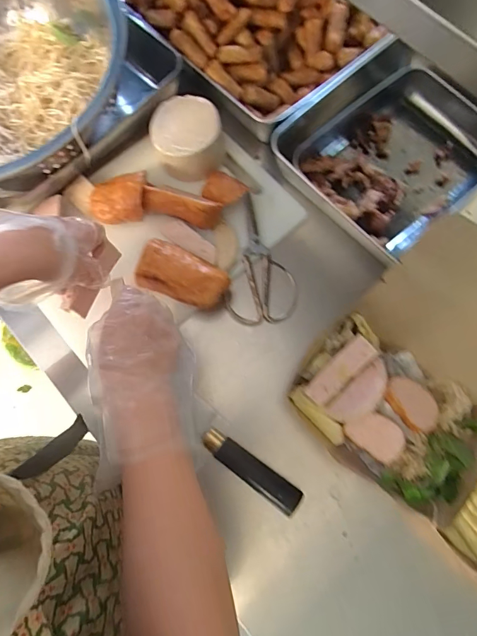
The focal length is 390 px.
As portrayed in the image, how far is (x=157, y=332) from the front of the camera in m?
0.385

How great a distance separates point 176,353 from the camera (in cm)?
39.3

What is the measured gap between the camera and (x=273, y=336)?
49.6cm

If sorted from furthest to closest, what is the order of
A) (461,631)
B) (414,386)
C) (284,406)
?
(461,631), (284,406), (414,386)

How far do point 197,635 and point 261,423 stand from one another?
26.0 centimetres

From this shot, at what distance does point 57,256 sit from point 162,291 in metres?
0.135

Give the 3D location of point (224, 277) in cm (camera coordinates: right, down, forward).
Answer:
(-1.7, -4.9, 47.1)

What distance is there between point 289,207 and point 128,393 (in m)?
0.342

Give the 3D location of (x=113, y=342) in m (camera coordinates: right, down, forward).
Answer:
(-0.118, 0.024, 0.369)

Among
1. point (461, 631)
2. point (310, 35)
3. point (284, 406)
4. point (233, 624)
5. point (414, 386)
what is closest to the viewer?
point (233, 624)

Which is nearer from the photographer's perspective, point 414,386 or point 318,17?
point 414,386

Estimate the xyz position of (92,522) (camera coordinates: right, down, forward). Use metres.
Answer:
(-0.120, 0.169, 0.322)

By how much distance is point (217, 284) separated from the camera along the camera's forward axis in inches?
18.31

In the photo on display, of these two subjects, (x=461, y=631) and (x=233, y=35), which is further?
(x=461, y=631)

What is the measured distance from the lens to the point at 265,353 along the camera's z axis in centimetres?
49.1

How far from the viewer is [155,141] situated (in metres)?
0.504

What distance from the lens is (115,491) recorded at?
15.14 inches

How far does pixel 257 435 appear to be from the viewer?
0.484 meters

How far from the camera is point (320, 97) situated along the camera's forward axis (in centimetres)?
51.0

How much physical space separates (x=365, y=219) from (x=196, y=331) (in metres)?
0.273

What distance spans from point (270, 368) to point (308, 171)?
0.272 meters

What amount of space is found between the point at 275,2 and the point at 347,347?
1.520 feet
